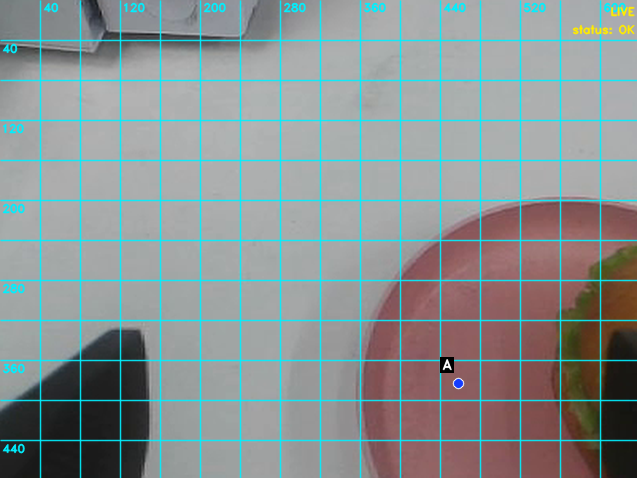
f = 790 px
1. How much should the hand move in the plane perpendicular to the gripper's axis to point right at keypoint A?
Right by 41 millimeters and down by 148 millimeters.
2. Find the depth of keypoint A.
367 millimeters.
